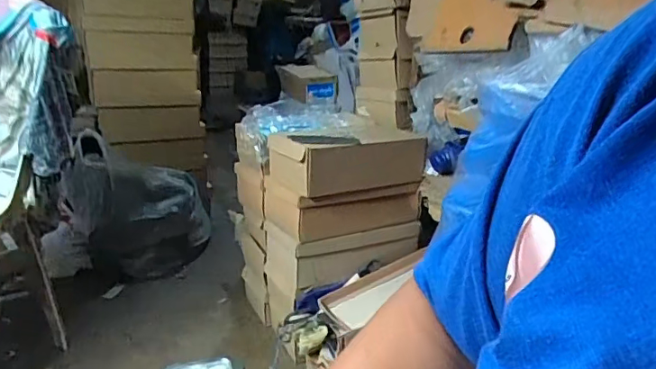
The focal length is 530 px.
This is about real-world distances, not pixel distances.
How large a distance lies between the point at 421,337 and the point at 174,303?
48.42 inches

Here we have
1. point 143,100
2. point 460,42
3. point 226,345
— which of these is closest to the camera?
point 460,42

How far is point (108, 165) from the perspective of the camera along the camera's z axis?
1563mm

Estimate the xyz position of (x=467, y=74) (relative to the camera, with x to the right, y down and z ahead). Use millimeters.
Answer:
(261, -207, 990)

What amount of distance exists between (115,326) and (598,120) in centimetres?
130.1

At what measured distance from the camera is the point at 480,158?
790 millimetres

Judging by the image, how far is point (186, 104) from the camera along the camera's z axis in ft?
5.862

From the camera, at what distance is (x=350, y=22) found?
2477 mm

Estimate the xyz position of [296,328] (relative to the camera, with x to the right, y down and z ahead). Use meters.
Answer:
(-0.066, 0.296, 1.082)

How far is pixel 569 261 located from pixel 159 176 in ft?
5.041

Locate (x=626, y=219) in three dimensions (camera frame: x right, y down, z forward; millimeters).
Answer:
(100, 12, 176)

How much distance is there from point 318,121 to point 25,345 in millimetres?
833

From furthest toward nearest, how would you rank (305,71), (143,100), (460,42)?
(305,71)
(143,100)
(460,42)

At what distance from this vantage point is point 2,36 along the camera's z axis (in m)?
1.062

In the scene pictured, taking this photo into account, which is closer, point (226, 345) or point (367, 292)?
point (367, 292)

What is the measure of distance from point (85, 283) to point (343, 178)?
32.75 inches

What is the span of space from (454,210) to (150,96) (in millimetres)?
1355

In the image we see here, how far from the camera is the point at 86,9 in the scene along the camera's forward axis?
5.498 feet

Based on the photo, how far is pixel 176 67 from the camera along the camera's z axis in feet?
5.889

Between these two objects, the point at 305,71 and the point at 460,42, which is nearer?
the point at 460,42

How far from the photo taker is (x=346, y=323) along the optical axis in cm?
108.6

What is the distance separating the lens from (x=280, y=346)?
1.068 meters
